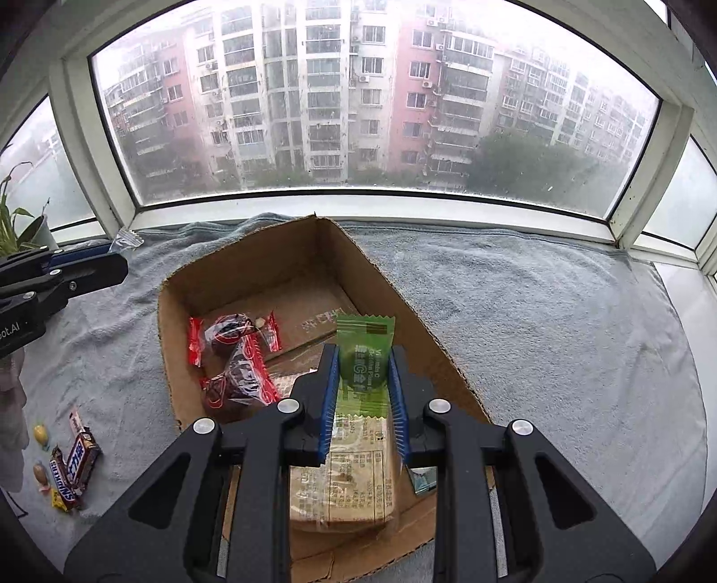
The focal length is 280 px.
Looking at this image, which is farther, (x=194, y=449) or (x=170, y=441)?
(x=170, y=441)

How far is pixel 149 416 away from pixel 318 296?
0.20 meters

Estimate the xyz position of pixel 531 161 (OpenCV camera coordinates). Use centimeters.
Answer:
(23.2, -16.6, 29.5)

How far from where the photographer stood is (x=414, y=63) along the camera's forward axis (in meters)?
0.21

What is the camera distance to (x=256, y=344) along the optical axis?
0.18m

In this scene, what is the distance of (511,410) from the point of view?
0.19 metres

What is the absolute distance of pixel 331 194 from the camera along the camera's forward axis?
0.34 meters

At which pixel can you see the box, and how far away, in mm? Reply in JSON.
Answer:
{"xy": [250, 272], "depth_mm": 246}

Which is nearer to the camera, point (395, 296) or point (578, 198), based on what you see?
point (395, 296)

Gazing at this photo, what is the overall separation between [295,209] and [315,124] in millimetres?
108

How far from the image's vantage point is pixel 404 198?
13.40 inches

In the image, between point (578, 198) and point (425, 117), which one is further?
point (578, 198)

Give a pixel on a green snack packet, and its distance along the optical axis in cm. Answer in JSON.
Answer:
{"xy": [364, 359], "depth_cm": 10.9}

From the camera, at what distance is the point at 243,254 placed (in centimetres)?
23.3

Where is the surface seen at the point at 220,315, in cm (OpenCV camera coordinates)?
(-13.5, 3.1, 24.1)

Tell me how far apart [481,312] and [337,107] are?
26.6 cm

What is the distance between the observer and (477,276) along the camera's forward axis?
28.8 centimetres

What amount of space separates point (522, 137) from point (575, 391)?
0.30 m

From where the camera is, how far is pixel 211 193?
0.33 metres

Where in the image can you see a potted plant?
[42,237]

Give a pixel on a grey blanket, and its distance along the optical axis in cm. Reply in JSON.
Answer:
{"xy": [538, 322], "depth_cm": 24.9}
